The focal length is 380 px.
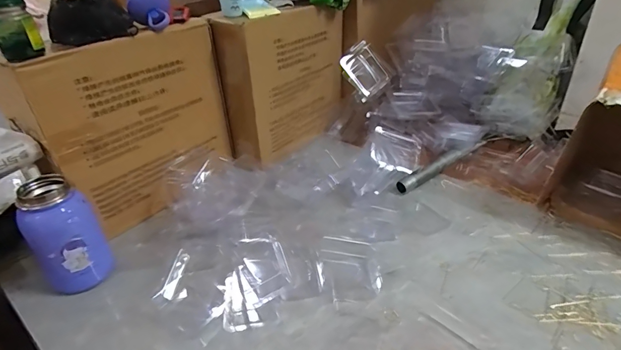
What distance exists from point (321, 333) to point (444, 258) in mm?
208

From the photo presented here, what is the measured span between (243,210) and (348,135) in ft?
1.019

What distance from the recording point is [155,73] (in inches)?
22.24

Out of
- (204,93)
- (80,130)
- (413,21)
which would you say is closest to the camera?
(80,130)

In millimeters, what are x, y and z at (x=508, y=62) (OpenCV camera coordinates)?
(403, -230, 762)

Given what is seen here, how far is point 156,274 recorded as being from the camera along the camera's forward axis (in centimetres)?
50.2

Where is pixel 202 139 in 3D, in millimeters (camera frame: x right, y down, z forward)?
(-192, -64, 669)

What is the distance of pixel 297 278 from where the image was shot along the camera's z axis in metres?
0.489

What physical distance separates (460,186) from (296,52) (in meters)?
0.382

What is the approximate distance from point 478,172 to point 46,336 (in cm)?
69.2

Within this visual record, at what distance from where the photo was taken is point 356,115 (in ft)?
2.569

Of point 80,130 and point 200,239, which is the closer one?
point 80,130

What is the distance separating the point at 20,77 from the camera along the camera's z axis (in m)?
0.432

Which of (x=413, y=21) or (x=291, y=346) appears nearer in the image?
(x=291, y=346)

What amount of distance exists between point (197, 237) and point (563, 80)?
0.765 meters

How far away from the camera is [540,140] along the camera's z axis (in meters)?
0.795

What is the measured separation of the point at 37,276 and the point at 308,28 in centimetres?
58.4

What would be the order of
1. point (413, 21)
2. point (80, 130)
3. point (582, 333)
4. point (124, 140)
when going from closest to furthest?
point (582, 333), point (80, 130), point (124, 140), point (413, 21)

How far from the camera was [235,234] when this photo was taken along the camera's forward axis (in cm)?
55.2

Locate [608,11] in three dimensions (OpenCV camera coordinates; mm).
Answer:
(554, -304, 695)

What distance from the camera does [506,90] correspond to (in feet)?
2.556

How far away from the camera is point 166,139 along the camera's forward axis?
61.7 cm

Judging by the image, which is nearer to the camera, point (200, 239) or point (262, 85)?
point (200, 239)
